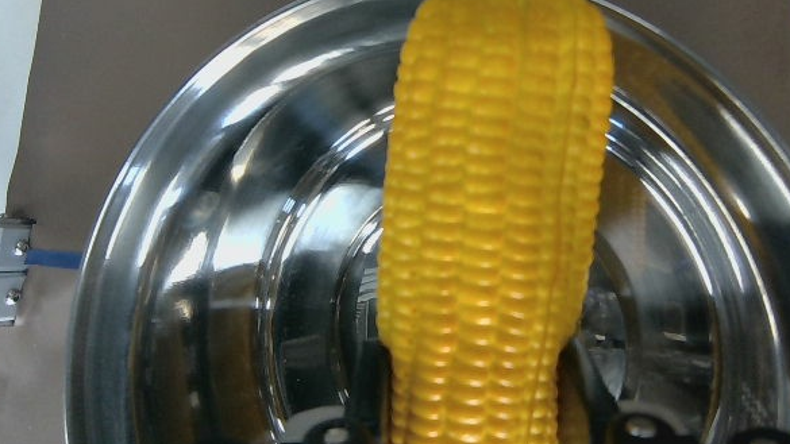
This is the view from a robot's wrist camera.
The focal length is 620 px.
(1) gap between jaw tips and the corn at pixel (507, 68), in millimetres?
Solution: 79mm
